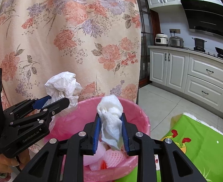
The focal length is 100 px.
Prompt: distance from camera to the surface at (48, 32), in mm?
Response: 227 millimeters

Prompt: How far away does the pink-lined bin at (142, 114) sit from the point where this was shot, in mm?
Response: 212 millimeters

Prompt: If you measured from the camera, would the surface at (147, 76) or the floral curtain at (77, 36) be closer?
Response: the floral curtain at (77, 36)

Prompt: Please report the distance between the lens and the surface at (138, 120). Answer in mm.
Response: 230 millimeters

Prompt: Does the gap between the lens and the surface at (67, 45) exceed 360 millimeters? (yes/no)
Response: no

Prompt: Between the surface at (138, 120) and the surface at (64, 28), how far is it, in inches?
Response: 13.6 inches

